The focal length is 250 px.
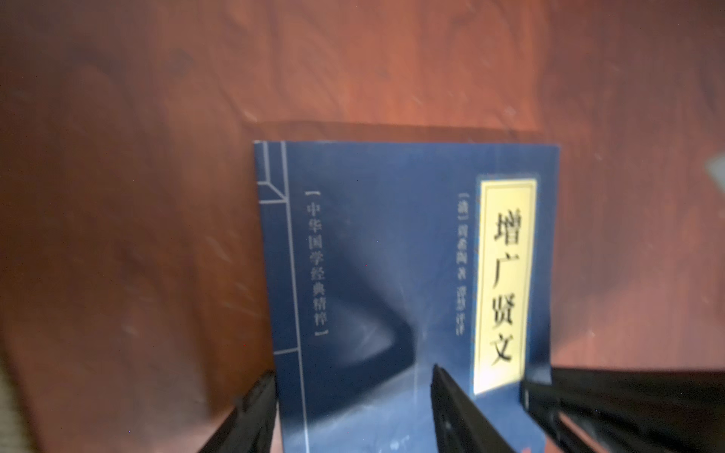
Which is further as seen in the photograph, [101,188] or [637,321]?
[637,321]

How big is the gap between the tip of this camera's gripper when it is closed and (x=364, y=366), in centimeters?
0.4

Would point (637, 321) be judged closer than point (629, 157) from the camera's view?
No

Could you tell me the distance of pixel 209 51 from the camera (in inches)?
3.10

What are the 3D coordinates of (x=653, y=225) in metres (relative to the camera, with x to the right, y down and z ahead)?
(0.181, -0.004, 0.155)

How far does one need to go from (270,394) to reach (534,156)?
13.7 centimetres

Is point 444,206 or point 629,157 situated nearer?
point 444,206

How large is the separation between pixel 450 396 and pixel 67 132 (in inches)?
5.18

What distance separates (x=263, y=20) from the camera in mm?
82

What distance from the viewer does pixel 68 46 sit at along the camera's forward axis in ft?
0.228

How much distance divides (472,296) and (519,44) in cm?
10.5

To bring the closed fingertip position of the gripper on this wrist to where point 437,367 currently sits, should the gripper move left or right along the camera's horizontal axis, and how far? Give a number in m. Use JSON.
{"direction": "right", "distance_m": 0.029}

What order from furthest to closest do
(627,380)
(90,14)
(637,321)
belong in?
(637,321)
(627,380)
(90,14)

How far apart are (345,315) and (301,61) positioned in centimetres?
8.4

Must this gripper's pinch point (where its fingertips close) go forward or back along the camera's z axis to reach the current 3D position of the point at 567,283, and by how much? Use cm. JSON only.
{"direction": "forward", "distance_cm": 4.3}

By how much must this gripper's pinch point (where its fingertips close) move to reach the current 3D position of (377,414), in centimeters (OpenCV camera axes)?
(0.8, 1.8, 0.6)

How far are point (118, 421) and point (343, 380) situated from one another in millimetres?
75

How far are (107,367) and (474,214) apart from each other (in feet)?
0.456

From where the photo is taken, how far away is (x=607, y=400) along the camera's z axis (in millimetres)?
100

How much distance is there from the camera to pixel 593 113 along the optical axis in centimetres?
12.9

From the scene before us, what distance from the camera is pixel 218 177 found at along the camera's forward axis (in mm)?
84

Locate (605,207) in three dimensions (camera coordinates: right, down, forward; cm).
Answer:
(13.7, -1.2, 14.0)

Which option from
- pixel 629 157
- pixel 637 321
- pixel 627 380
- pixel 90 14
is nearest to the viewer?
pixel 90 14

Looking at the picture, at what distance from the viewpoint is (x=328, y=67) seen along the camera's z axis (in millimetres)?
89

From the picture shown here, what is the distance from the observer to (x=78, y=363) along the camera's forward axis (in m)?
0.079

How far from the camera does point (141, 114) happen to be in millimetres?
76

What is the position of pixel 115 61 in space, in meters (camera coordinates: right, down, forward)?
(-0.069, -0.046, 0.073)
